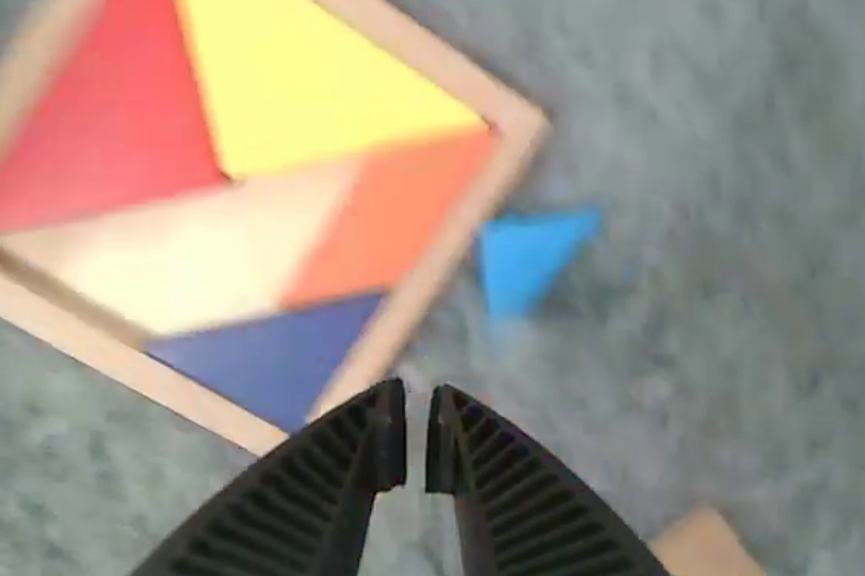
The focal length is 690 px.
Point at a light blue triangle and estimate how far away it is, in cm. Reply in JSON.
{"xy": [526, 249], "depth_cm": 18.8}
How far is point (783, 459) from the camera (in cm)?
21.9
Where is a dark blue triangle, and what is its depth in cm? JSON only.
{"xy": [271, 364], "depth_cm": 19.4}
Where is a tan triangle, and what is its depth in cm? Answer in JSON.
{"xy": [699, 547], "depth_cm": 21.7}
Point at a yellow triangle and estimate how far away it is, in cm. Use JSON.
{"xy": [298, 89], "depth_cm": 18.0}
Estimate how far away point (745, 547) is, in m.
0.223
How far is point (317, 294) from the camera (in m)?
0.192
